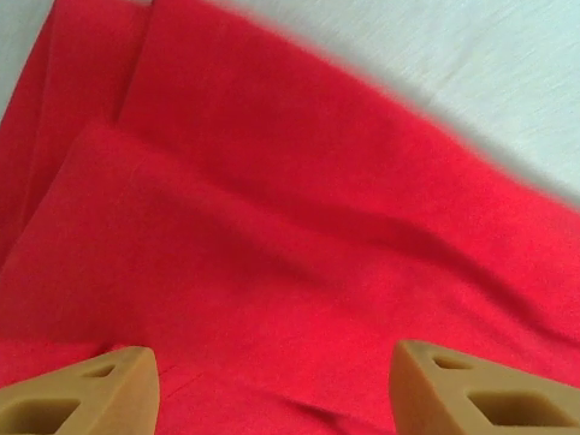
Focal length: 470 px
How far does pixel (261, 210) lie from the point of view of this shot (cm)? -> 12.6 cm, roughly.
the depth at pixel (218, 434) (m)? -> About 0.136 m.
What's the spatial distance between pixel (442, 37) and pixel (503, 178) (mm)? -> Looks like 50 mm.
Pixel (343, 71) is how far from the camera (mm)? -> It's 126 mm away.
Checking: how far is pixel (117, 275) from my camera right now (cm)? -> Pixel (117, 275) sits about 11.5 cm away.
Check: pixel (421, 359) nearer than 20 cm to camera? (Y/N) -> Y
